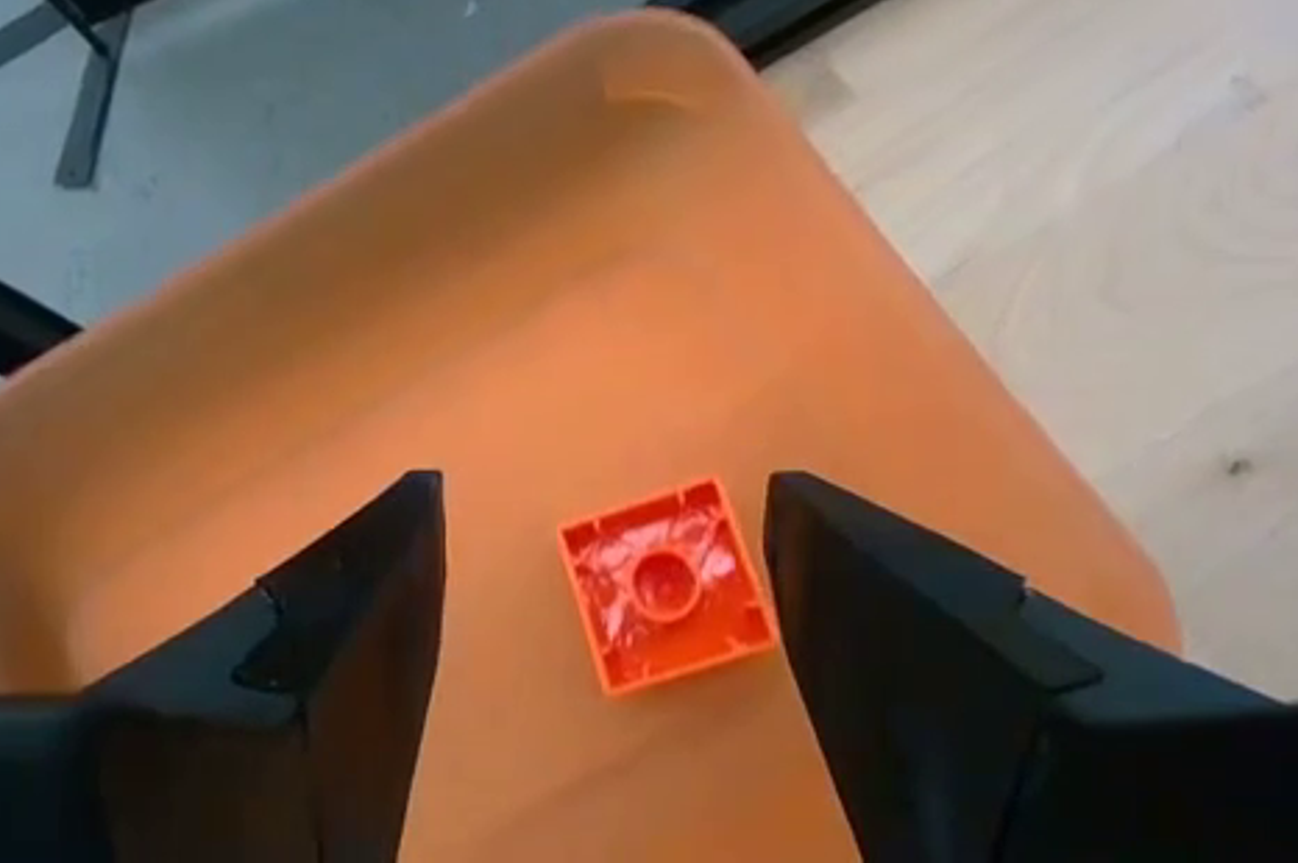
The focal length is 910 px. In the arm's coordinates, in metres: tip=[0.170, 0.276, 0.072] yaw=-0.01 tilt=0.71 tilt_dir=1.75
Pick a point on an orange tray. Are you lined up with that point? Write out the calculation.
Orange tray: pixel (455, 224)
Where the gripper would land if it went straight down: (632, 591)
Offset right in the picture ~ -0.031 m
Offset up in the picture ~ 0.070 m
Picture right, in the arm's axes = (cos(yaw), sin(yaw)) = (cos(-0.01), sin(-0.01)) = (1.000, -0.010)
Picture up, in the arm's axes = (-sin(yaw), cos(yaw)) = (0.010, 1.000)
Move = offset right * picture right + offset up * picture up = -0.031 * (1.000, -0.010) + 0.070 * (0.010, 1.000) = (-0.030, 0.070) m
Target = tip + move = (0.170, 0.276) + (-0.030, 0.070) = (0.140, 0.346) m
Distance to move = sqrt((-0.030)**2 + 0.070**2) = 0.076 m
Lined up (within 0.02 m)? 0.076 >= 0.02, so no
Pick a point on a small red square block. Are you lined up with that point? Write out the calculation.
Small red square block: pixel (661, 588)
Where the gripper would land if it went straight down: (632, 591)
Offset right in the picture ~ 0.006 m
Offset up in the picture ~ 0.000 m
Picture right, in the arm's axes = (cos(yaw), sin(yaw)) = (cos(-0.01), sin(-0.01)) = (1.000, -0.010)
Picture up, in the arm's axes = (-sin(yaw), cos(yaw)) = (0.010, 1.000)
Move = offset right * picture right + offset up * picture up = 0.006 * (1.000, -0.010) + 0.000 * (0.010, 1.000) = (0.006, 0.000) m
Target = tip + move = (0.170, 0.276) + (0.006, 0.000) = (0.176, 0.276) m
Distance to move = sqrt(0.006**2 + 0.000**2) = 0.006 m
Lined up (within 0.02 m)? 0.006 < 0.02, so yes
